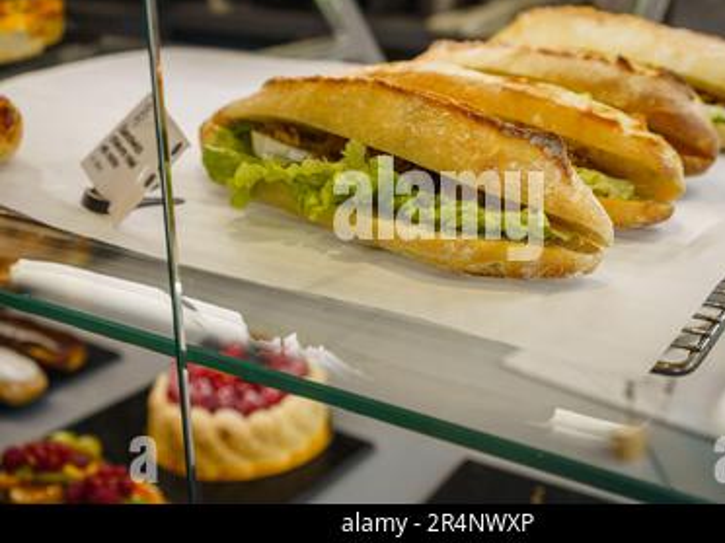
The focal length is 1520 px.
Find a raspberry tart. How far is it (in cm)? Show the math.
Location: (238, 421)
Opposite edges: (149, 423), (328, 419)
Span in pixels = √((328 − 149)² + (423 − 419)²) = 179 px
Real span ≈ 12.6 cm
Distance from the camera = focal length × real span ÷ span in pixels = 1520 × 12.6 ÷ 179 = 107.0 cm
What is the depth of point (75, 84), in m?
0.992
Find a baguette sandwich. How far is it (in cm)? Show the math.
Location: (416, 139)
Opposite edges: (209, 119), (610, 228)
Span in pixels = √((610 − 209)² + (228 − 119)²) = 416 px
Real span ≈ 23.4 cm
Distance from the camera = focal length × real span ÷ span in pixels = 1520 × 23.4 ÷ 416 = 85.5 cm
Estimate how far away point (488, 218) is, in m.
0.800
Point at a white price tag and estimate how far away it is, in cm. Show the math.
Location: (131, 160)
Opposite edges: (110, 215), (151, 96)
Span in pixels = √((151 − 110)² + (215 − 96)²) = 126 px
Real span ≈ 6.9 cm
Distance from the camera = focal length × real span ÷ span in pixels = 1520 × 6.9 ÷ 126 = 83.2 cm
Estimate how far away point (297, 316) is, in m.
0.734
